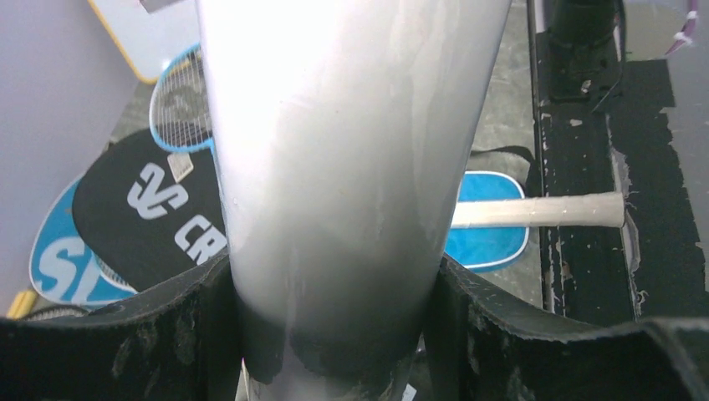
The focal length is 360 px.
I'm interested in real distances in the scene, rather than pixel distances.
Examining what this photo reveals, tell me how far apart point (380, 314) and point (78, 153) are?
0.723 meters

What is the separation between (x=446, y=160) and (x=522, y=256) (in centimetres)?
31.4

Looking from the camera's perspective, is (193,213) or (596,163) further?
(193,213)

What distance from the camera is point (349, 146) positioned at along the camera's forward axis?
6.5 centimetres

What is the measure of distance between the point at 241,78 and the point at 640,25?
533 mm

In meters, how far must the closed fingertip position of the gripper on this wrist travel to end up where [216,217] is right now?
0.344

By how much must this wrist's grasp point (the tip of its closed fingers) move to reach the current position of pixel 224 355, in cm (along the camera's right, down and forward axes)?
(-3.1, 2.7, -4.5)

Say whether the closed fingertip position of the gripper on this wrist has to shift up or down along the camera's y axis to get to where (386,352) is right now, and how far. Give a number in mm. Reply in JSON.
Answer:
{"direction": "down", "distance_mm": 23}

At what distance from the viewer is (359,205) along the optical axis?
71 mm

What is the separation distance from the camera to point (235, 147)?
0.071 m

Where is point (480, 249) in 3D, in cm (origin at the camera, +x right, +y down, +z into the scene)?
(12.2, 4.5, 34.5)

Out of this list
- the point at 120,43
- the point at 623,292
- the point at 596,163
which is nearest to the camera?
the point at 623,292

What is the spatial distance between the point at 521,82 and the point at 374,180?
441mm

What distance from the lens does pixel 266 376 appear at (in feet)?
0.353

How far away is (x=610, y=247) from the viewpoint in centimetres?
32.4

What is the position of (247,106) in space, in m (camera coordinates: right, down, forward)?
(-0.019, -0.017, 0.065)

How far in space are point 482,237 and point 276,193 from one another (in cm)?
31.2

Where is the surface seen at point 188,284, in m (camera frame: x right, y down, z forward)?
(-0.042, 0.021, 0.092)

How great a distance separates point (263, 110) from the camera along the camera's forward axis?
0.064 metres

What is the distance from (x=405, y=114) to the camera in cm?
6.3

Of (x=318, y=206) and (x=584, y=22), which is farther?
(x=584, y=22)

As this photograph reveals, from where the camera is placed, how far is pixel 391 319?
0.091 m

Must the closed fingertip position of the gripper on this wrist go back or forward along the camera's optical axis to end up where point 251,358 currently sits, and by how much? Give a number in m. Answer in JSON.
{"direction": "back", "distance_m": 0.039}

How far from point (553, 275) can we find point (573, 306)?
0.030m

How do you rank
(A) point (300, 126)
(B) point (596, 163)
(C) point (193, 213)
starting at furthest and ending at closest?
(C) point (193, 213)
(B) point (596, 163)
(A) point (300, 126)

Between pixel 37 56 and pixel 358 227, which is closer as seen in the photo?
pixel 358 227

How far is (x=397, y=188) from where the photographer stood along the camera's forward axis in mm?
71
